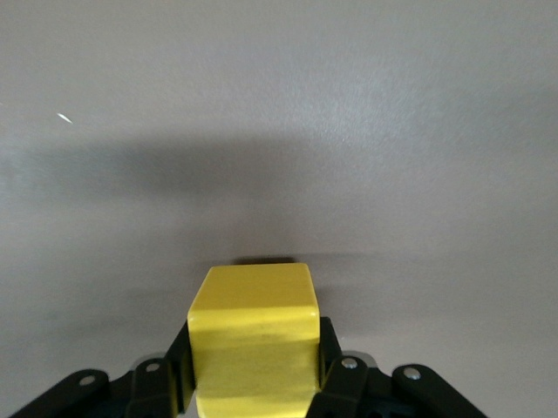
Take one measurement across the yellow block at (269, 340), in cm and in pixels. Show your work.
True size ≈ 4.9 cm
Endpoints: (190, 340), (318, 340)
Apparent size = 318 - 190 = 128 px
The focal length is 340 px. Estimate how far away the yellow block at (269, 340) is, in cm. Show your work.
Depth = focal length · true size / apparent size = 340 · 4.9 / 128 = 13.0 cm
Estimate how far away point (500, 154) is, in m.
0.17
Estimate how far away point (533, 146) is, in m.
0.17
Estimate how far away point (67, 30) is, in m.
0.16
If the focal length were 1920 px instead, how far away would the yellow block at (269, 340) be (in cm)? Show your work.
Depth = focal length · true size / apparent size = 1920 · 4.9 / 128 = 73.5 cm
